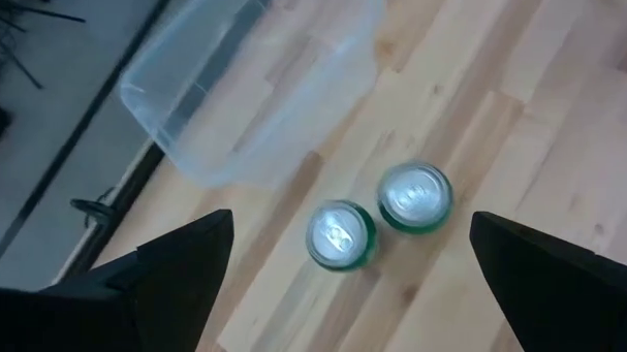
What is the separation between the fingertips and the can at pixel (341, 236)? 0.185m, roughly.
